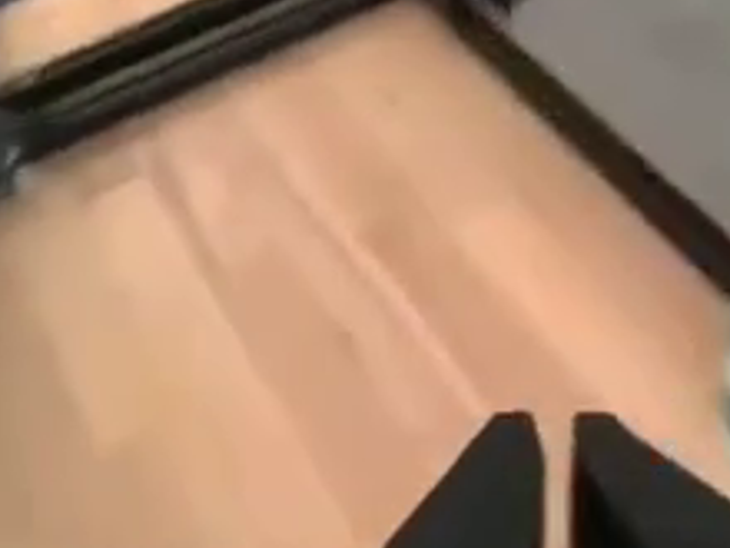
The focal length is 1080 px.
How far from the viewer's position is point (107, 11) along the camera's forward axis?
856mm

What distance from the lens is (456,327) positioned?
1.983ft

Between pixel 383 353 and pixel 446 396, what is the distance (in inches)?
1.88

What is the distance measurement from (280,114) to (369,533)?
0.325m

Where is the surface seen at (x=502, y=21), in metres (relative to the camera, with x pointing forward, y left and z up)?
(0.747, -0.098, 0.176)

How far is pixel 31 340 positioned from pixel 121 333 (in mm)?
55

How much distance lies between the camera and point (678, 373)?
0.557m

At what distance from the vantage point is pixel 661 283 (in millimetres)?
597

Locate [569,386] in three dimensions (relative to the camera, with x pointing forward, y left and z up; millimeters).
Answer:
(565, -110, -60)

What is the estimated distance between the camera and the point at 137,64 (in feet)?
2.600

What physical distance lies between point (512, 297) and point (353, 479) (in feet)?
0.461

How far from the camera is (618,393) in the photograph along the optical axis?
556 millimetres

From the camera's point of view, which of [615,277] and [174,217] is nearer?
[615,277]

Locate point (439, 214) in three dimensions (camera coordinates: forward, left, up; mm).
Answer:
(661, -47, 37)

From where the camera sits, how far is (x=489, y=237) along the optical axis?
64.2 centimetres

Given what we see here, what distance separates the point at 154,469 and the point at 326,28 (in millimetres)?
369

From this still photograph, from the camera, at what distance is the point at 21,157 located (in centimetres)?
73.7

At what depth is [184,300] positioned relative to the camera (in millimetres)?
653

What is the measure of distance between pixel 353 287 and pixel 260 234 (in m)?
0.078
